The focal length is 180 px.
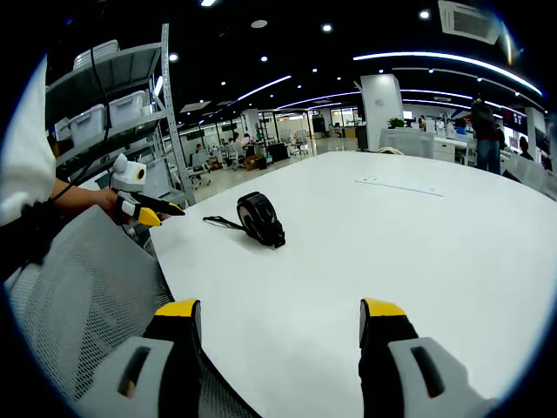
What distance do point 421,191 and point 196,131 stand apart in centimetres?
606.8

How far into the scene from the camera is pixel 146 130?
1012 millimetres

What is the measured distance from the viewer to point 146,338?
0.242 feet

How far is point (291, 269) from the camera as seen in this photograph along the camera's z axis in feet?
0.865

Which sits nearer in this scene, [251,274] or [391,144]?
[251,274]

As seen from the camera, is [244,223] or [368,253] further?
[244,223]

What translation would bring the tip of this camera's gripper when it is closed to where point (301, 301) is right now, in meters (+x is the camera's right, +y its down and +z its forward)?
(0.021, 0.043, 0.082)

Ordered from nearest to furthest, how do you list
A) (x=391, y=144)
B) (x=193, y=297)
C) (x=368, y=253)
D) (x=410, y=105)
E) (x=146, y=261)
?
(x=193, y=297)
(x=368, y=253)
(x=146, y=261)
(x=391, y=144)
(x=410, y=105)

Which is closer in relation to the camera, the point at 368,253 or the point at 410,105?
the point at 368,253

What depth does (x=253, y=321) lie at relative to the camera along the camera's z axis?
190mm

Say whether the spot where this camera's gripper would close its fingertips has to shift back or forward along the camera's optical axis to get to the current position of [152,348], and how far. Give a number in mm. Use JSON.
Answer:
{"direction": "back", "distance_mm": 59}

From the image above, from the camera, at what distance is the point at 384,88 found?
142.63 inches

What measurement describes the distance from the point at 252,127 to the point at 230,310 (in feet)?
19.236

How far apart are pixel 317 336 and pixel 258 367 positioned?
0.069 m

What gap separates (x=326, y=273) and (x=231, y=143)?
18.061 ft

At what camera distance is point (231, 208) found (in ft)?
1.760

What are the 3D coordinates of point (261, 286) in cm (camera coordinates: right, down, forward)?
(-2.7, 9.8, 24.1)

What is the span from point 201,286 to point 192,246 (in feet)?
0.472

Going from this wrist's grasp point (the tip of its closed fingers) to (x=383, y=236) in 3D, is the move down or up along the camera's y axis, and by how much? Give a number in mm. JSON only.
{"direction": "up", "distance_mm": 26}

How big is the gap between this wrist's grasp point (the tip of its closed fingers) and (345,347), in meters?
0.092

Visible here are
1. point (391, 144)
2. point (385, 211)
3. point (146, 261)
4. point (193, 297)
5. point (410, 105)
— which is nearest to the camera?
point (193, 297)

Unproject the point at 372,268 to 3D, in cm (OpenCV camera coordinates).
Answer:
(12.7, 7.4, 22.9)

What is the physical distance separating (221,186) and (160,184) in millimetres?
2718

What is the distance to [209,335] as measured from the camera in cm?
17.4

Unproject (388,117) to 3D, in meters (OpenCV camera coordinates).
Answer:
(2.952, -2.692, 3.928)

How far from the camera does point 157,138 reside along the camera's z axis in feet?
4.104

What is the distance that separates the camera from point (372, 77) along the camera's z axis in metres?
3.656
